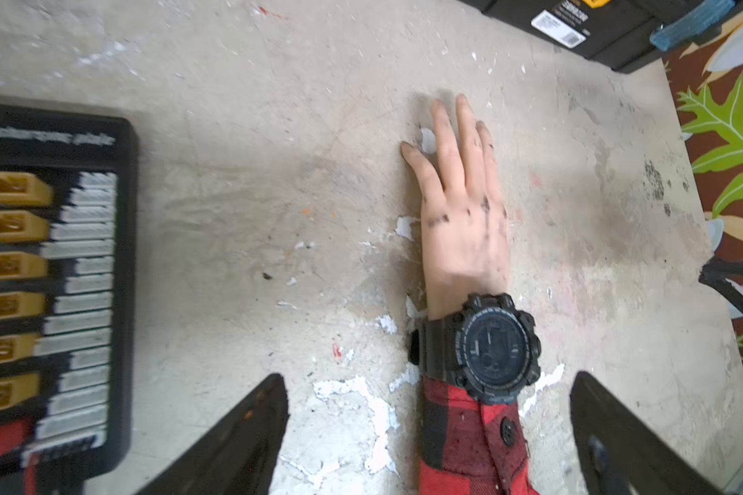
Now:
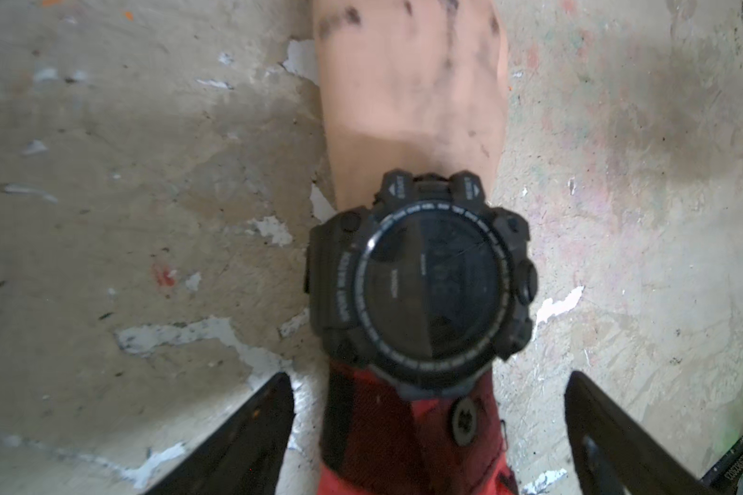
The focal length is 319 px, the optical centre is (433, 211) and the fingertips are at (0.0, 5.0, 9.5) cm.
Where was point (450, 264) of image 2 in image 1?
[500, 338]
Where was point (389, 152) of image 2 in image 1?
[463, 282]
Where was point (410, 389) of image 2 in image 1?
[489, 396]
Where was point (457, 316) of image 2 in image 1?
[508, 365]
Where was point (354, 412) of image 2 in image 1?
[448, 428]
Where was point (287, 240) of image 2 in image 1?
[394, 329]
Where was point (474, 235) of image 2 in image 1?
[510, 324]
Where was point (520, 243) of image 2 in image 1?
[531, 327]
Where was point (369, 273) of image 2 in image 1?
[467, 342]
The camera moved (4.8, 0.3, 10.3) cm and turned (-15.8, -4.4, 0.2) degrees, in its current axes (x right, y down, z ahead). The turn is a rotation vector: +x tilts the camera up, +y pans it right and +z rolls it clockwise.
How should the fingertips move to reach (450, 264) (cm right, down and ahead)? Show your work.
Same point in image 1: (500, 338)
Lens distortion: small
With the camera's turn undone = (500, 338) rotated by (15.8, 4.4, -0.2) degrees = (521, 245)
Disparity in x = 521 - 450 = 71 px
Pixels from centre = 521 - 433 = 88 px
Depth = (focal length * move right - pixels from centre * move ahead) / disparity = (319 * 4.8 - 88 * 10.3) / 71 = (1531.2 - 906.4) / 71 = 624.8 / 71 = 8.8 cm
Right of the camera = (x - centre x) * depth / focal length = (450 - 433) * 8.8 / 319 = 0.5 cm
Down from the camera = (y - centre y) * depth / focal length = (264 - 211) * 8.8 / 319 = 1.5 cm
From the fingertips = (right, down, depth) - fingertips = (0.5, 1.5, 8.8) - (0.0, 5.0, 9.5) = (0.5, -3.5, -0.7) cm
If I closed now, would that point be between the fingertips? no
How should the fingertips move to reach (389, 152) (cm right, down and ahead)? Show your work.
Same point in image 1: (463, 282)
Lens distortion: small
With the camera's turn undone = (463, 282) rotated by (15.8, 4.4, -0.2) degrees = (487, 193)
Disparity in x = 487 - 389 = 98 px
Pixels from centre = 487 - 433 = 54 px
Depth = (focal length * move right - pixels from centre * move ahead) / disparity = (319 * 4.8 - 54 * 10.3) / 98 = (1531.2 - 556.2) / 98 = 975 / 98 = 9.9 cm
Right of the camera = (x - centre x) * depth / focal length = (389 - 433) * 9.9 / 319 = -1.4 cm
Down from the camera = (y - centre y) * depth / focal length = (152 - 211) * 9.9 / 319 = -1.8 cm
From the fingertips = (right, down, depth) - fingertips = (-1.4, -1.8, 9.9) - (0.0, 5.0, 9.5) = (-1.4, -6.8, 0.4) cm
If I closed now, would that point be between the fingertips? no
